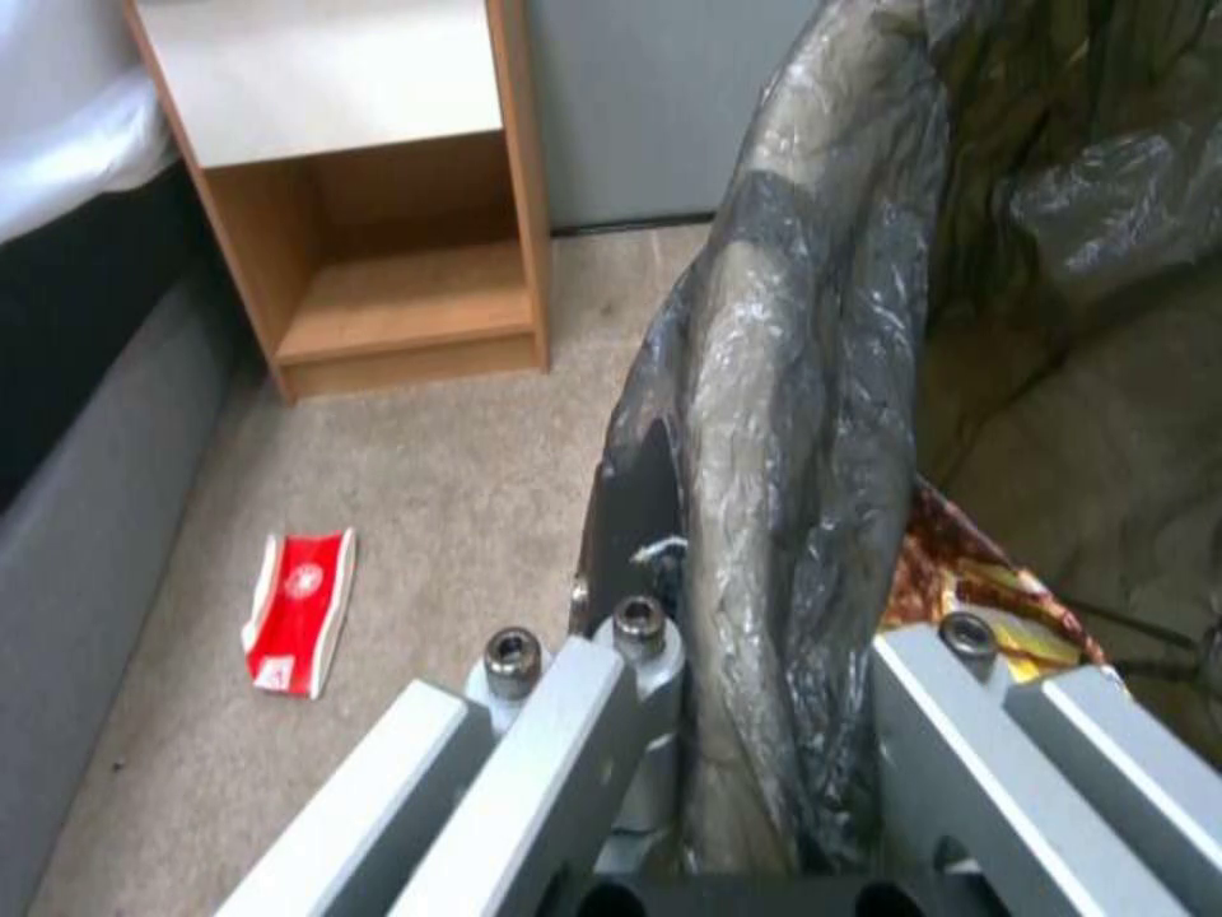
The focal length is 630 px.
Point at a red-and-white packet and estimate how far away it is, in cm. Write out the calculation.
Position in the image: (298, 611)
Endpoints: (253, 594), (342, 619)
Size in pixels = √((342 - 253)² + (619 - 594)²) = 92 px
Real size ≈ 10.5 cm
Distance = focal length × real size / size in pixels = 630 × 10.5 / 92 = 71.9 cm
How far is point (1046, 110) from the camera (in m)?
0.177
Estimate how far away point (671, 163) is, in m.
1.073
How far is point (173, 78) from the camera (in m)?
0.674
